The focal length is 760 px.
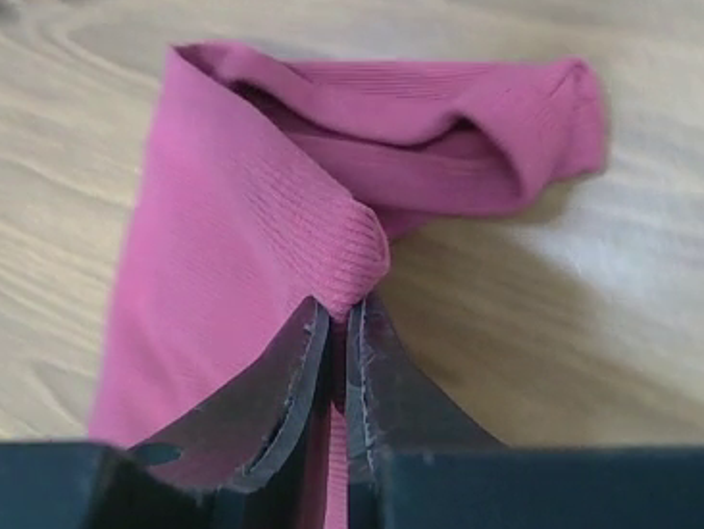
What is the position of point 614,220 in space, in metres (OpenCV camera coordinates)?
(0.080, -0.014, 0.228)

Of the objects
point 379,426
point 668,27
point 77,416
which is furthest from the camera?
point 77,416

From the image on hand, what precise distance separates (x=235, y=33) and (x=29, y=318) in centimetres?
15.6

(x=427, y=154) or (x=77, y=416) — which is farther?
(x=77, y=416)

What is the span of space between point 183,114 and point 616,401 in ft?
0.528

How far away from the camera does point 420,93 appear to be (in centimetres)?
24.2

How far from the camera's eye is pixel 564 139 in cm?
22.4

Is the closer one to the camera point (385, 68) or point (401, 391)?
point (401, 391)

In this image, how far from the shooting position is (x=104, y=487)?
1.33 inches

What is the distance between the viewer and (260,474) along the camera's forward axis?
66 mm

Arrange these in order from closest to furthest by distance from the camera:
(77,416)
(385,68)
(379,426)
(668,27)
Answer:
(379,426) < (668,27) < (385,68) < (77,416)

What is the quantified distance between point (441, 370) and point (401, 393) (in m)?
0.159

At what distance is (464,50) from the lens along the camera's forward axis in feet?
0.833

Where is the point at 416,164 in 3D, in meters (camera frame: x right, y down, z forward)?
(0.020, -0.032, 0.239)

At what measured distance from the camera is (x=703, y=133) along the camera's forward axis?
21.8cm

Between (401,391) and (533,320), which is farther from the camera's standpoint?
(533,320)

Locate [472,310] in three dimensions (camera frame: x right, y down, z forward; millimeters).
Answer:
(39, 15, 247)

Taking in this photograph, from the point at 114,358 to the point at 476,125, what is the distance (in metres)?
0.161

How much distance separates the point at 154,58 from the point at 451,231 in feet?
0.504

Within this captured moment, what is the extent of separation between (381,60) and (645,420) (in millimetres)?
147

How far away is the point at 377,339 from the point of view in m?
0.116

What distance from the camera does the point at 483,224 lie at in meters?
0.247

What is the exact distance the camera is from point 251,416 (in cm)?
8.7
